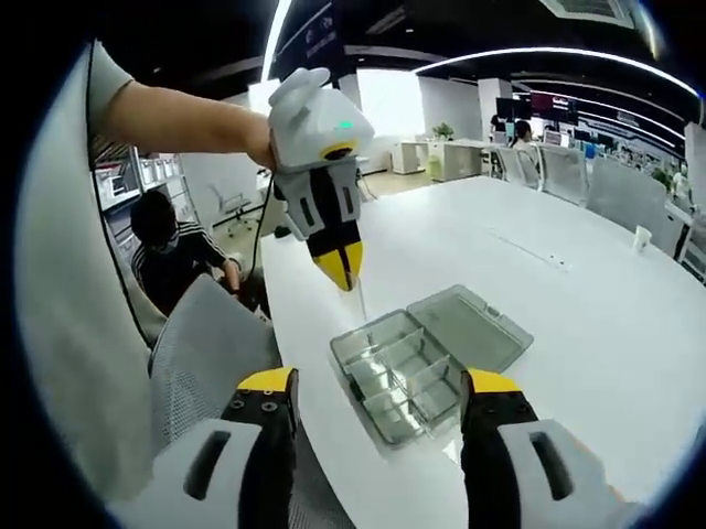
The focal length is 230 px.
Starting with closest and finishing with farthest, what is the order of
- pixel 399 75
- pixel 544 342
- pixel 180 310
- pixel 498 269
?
pixel 180 310
pixel 544 342
pixel 498 269
pixel 399 75

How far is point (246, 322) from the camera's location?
0.351 metres

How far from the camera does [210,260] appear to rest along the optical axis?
91.3 centimetres

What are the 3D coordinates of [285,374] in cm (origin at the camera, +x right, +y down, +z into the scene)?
(-4.0, 5.0, 9.5)

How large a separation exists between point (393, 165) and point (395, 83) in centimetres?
196.4

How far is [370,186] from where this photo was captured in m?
4.078

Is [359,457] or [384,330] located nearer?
[359,457]

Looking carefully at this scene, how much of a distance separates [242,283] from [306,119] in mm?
1047

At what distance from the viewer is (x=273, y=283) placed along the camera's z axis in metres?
0.520

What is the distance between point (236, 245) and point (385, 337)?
3097 mm

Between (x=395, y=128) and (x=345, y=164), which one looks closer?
(x=345, y=164)

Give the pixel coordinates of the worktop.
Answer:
(597, 321)

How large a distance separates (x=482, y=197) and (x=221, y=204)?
4217mm

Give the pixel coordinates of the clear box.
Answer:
(425, 362)

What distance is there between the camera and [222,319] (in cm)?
29.8

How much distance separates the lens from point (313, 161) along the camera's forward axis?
0.550 feet

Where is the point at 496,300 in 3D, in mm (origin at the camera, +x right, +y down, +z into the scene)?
(225, 58, 370)

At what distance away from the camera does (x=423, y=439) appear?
8.08 inches

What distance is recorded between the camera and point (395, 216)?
75.3 centimetres
